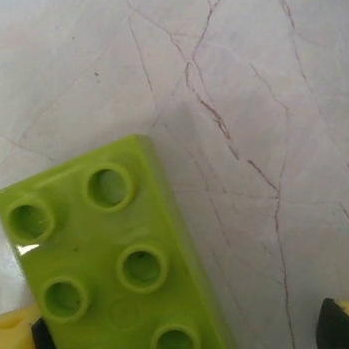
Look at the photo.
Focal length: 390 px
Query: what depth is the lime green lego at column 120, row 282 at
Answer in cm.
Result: It's 7.4 centimetres away.
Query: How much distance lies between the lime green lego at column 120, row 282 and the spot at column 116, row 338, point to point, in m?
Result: Roughly 0.012 metres in a straight line.
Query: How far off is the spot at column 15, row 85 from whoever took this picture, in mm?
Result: Depth: 94 millimetres.
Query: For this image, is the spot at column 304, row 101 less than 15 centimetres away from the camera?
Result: Yes
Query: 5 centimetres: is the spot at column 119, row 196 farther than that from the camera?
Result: Yes
